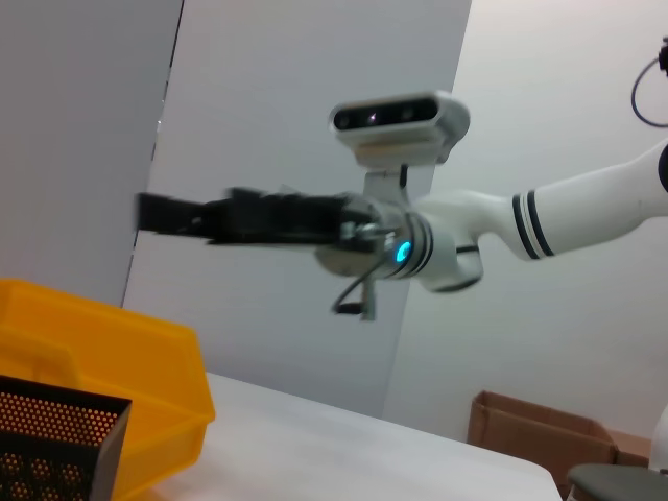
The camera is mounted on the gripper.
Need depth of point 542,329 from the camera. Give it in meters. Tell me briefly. About 2.85 m from the camera.
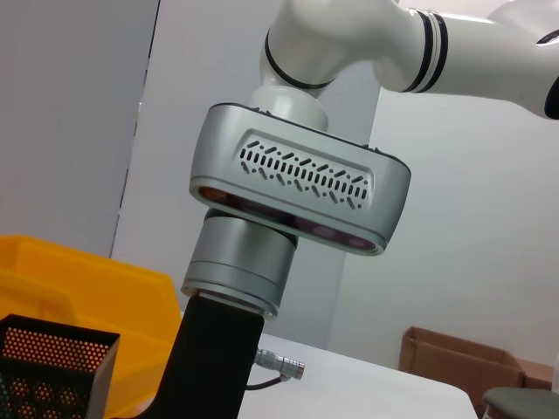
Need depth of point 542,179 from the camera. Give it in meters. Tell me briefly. About 2.74 m from the camera.
